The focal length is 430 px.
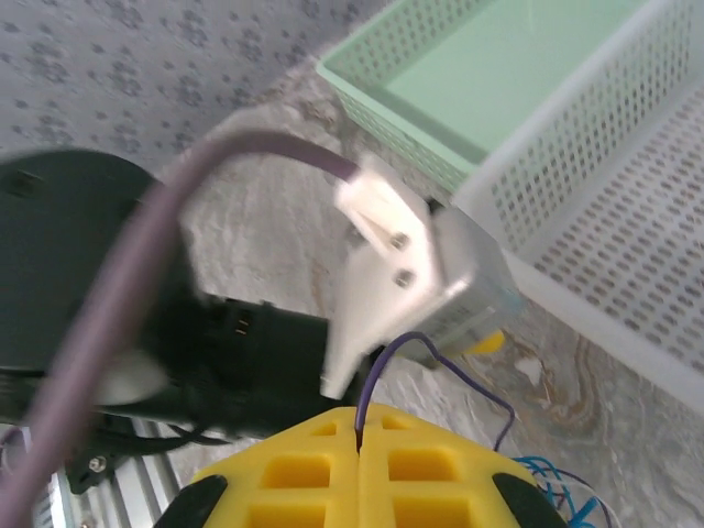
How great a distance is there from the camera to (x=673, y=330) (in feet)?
1.01

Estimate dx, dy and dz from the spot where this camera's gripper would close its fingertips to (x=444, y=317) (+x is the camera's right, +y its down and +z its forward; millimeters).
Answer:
(26, -20, 36)

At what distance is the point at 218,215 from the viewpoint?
1.731 ft

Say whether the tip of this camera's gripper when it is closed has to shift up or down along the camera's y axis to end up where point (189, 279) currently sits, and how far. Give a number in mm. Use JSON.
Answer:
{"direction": "up", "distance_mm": 31}

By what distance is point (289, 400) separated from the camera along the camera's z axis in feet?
0.53

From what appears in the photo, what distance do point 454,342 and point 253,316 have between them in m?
0.08

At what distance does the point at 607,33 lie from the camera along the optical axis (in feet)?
1.52

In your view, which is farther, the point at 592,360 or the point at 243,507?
the point at 592,360

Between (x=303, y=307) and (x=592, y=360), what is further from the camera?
(x=303, y=307)

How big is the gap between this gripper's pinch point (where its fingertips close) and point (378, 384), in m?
0.28

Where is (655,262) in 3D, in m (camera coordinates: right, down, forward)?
(0.236, -0.002, 0.333)

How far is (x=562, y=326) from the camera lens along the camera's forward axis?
33.9 cm

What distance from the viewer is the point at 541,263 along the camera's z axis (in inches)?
14.26

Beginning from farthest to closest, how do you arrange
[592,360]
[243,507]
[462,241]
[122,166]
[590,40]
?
[590,40], [592,360], [462,241], [122,166], [243,507]

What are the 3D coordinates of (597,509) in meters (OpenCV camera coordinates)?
(0.160, 0.160, 0.278)

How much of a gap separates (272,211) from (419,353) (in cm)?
38.8

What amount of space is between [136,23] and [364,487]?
65.4 cm

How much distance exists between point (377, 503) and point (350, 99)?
452mm

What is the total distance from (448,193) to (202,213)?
0.30 m

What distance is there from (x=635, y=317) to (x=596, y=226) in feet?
0.28

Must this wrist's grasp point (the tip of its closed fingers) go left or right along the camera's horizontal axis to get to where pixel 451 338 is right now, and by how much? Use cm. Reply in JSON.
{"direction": "right", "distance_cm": 3.0}

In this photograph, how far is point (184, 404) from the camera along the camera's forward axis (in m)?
0.16

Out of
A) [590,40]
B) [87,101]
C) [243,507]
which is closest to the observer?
[243,507]

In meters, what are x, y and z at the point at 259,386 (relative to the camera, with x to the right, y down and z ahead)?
(-0.036, 0.046, 0.162)

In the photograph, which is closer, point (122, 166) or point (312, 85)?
point (122, 166)

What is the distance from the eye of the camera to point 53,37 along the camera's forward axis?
0.51 metres

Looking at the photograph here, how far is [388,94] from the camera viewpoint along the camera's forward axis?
0.53 m
